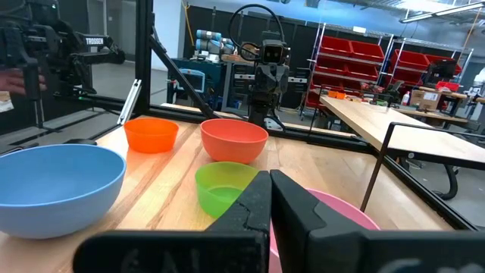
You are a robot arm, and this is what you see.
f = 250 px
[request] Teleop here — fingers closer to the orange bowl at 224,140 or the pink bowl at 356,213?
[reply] the pink bowl
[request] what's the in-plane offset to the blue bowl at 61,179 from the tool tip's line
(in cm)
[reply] left: 26.6 cm; down: 11.9 cm
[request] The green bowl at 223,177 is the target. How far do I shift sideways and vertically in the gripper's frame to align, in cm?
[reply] left: 4.6 cm; down: 16.0 cm
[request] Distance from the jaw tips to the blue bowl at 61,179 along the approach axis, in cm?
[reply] 20.2 cm
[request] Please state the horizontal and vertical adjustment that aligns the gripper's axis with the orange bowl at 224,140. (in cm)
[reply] left: 4.6 cm; down: 11.0 cm
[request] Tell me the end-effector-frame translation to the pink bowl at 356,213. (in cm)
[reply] right: 12.3 cm; down: 12.9 cm; forward: 14.3 cm
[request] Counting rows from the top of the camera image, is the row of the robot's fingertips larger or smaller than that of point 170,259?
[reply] smaller
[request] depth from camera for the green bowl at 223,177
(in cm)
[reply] 42.8 cm
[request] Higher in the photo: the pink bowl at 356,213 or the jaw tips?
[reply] the jaw tips
